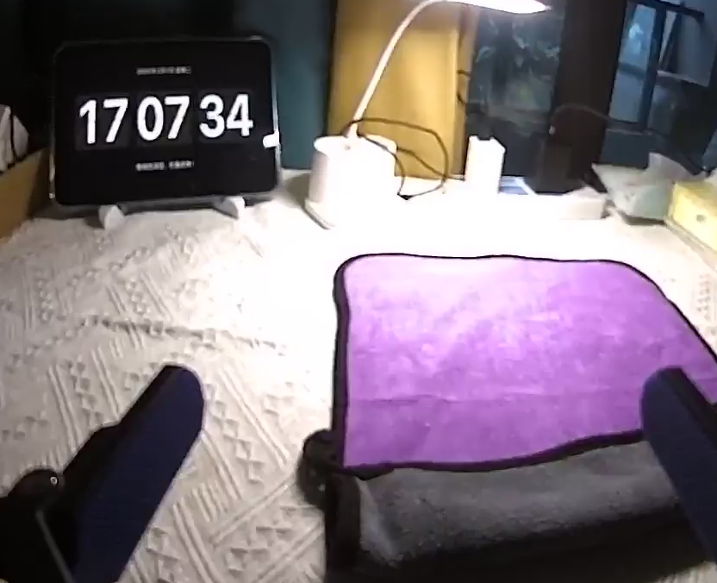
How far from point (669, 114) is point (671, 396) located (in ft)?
8.293

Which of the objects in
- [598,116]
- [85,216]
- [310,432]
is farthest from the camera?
[598,116]

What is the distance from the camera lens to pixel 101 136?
1.600ft

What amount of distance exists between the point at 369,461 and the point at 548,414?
119 millimetres

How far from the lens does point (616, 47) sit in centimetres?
63.7

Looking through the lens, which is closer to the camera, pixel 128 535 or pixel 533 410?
pixel 128 535

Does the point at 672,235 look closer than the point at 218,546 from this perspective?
No

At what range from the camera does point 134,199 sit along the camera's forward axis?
50.8 cm

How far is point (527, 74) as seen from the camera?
759 millimetres

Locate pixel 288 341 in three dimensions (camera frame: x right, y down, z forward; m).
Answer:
(-0.050, 0.036, 0.372)

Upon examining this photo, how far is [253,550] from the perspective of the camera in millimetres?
230

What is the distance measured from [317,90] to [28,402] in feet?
1.509

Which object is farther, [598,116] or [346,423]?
[598,116]

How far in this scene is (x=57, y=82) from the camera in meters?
0.463

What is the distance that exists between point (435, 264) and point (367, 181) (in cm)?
13.3

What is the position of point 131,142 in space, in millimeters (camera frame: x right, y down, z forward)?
(-240, -147, 501)

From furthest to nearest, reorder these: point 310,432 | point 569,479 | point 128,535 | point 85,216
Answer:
point 85,216, point 310,432, point 569,479, point 128,535

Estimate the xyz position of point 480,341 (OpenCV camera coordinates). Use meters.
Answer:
(0.088, 0.038, 0.378)

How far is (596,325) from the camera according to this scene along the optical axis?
398 millimetres

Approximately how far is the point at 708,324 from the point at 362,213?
14.23 inches

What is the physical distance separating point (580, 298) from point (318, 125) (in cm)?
36.6

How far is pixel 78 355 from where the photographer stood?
330 mm

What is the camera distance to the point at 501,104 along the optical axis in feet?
2.618
